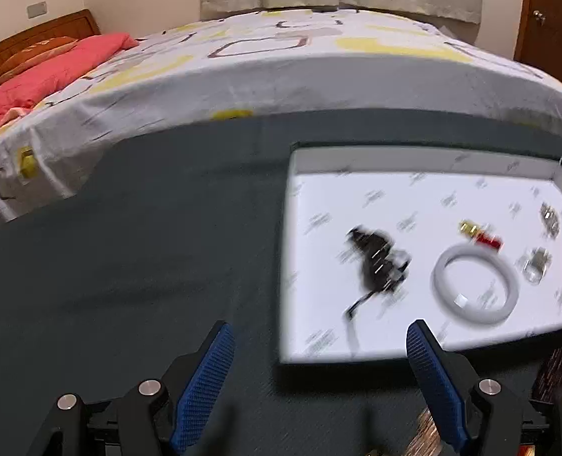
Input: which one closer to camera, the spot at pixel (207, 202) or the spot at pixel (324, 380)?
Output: the spot at pixel (324, 380)
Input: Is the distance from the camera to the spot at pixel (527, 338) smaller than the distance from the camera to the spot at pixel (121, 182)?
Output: yes
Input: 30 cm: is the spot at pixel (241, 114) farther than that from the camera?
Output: yes
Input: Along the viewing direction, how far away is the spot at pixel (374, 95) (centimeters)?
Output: around 47 cm
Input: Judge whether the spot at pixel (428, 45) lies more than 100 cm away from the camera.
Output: no
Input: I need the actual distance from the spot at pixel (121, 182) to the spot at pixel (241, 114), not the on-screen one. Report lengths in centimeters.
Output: around 24 cm
